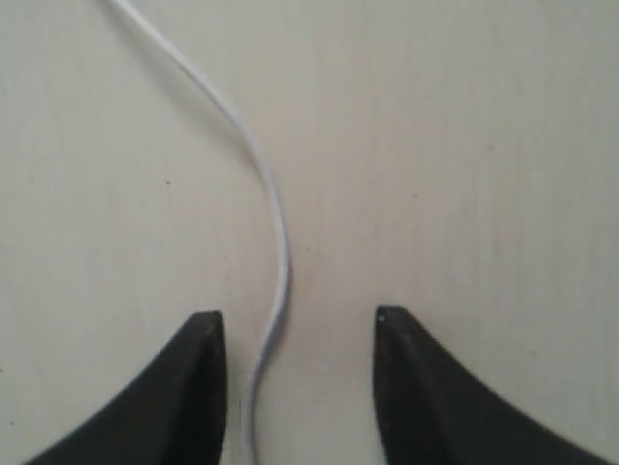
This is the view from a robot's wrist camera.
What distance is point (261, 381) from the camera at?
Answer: around 0.139 metres
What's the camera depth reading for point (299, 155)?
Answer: around 0.118 metres
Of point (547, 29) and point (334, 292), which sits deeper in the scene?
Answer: point (334, 292)
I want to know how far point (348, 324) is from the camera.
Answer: around 0.129 metres
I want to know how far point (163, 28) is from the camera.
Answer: around 0.114 metres
